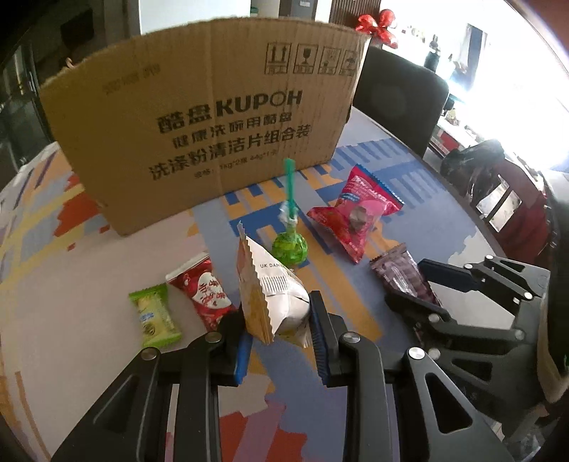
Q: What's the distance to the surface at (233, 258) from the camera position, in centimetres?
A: It's about 16.2 cm away.
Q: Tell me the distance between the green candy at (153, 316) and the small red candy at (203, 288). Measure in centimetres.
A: About 4.1 cm, straight-line.
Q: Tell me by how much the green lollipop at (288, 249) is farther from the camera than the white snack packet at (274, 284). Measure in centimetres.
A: By about 5.7 cm.
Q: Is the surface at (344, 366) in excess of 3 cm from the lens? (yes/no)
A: Yes
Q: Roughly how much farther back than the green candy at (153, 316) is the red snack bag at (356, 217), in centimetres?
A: About 4.6 cm.
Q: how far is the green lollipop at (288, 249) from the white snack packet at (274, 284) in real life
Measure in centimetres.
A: It comes to 5.9 cm.
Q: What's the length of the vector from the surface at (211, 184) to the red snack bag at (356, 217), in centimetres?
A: Around 12.1 cm, point to point.
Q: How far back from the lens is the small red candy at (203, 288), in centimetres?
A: 12.8 cm from the camera.
